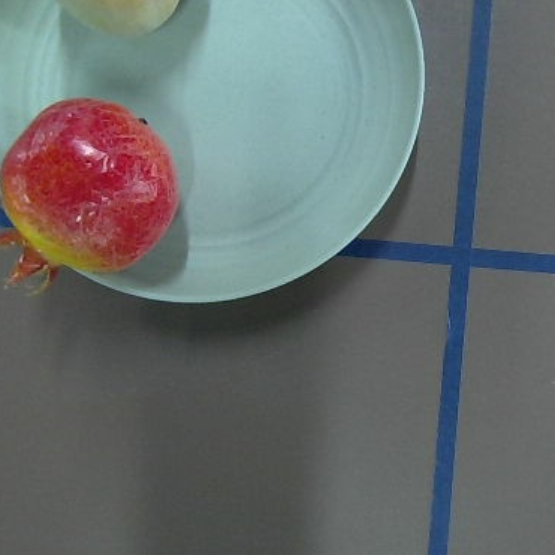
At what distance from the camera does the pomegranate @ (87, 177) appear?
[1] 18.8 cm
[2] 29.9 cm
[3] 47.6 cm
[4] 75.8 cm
[2]
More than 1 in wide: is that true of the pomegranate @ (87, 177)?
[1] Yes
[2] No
[1]
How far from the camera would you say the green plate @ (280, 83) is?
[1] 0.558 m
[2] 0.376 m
[2]
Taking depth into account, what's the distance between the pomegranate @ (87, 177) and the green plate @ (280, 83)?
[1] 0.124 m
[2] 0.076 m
[1]
